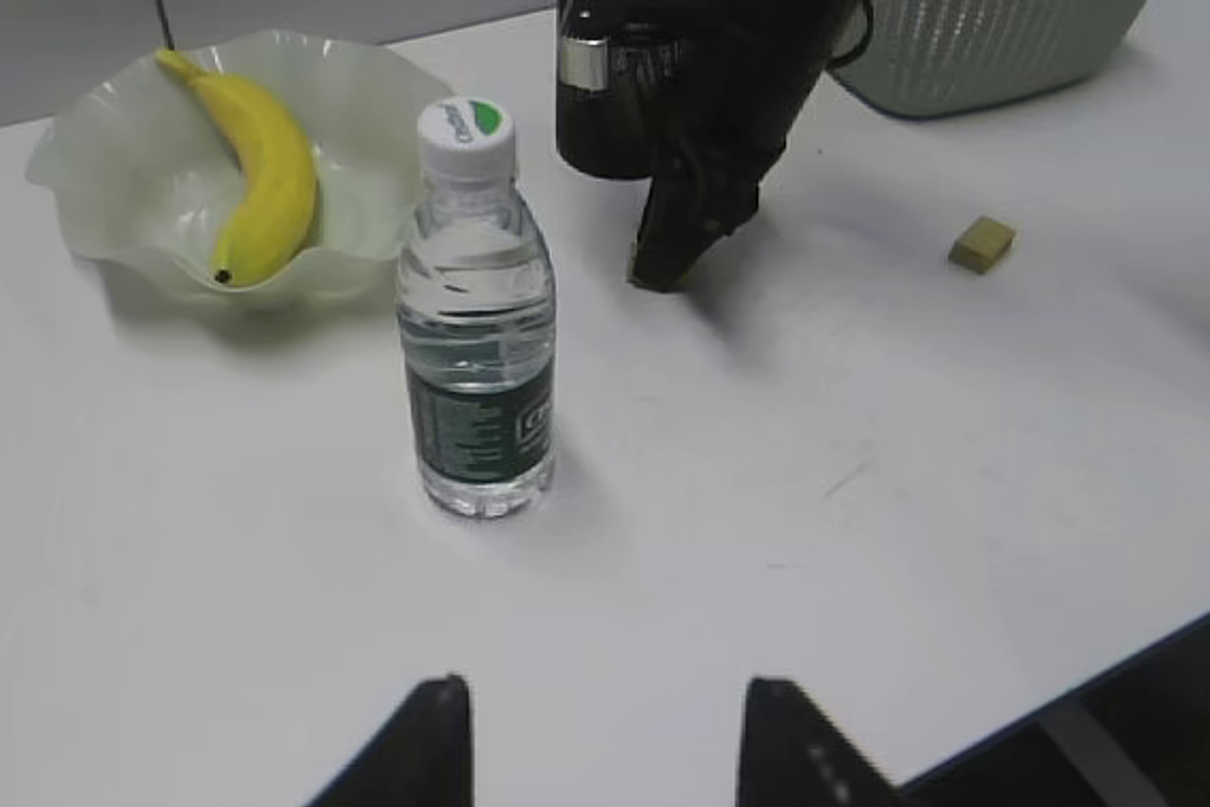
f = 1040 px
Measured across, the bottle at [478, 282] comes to 5.5 cm.
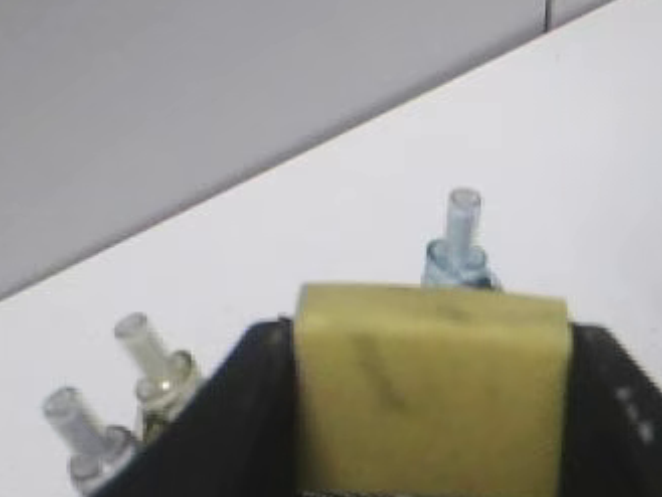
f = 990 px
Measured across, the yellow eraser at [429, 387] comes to 2.9 cm.
